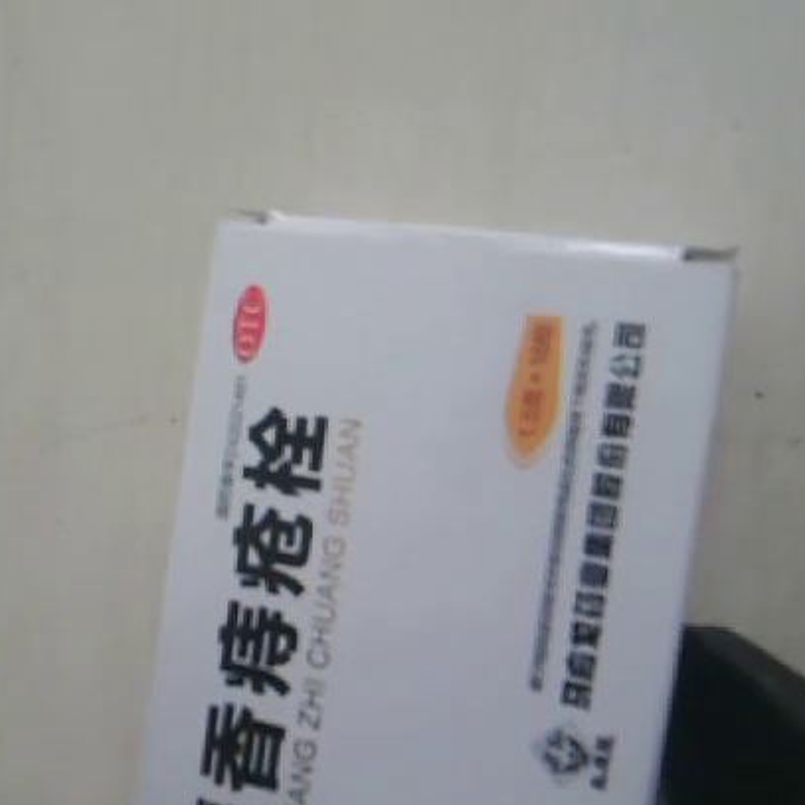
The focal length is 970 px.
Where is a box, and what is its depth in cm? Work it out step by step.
Location: (449, 426)
Edges: (170, 564), (677, 637)
Size in pixels = sqrt((677 - 170)**2 + (637 - 564)**2) = 512 px
True size ~ 5.8 cm
Depth = focal length * true size / size in pixels = 970 * 5.8 / 512 = 11.0 cm
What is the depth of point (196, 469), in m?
0.118
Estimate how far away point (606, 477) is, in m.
0.103
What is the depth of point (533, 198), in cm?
13.7
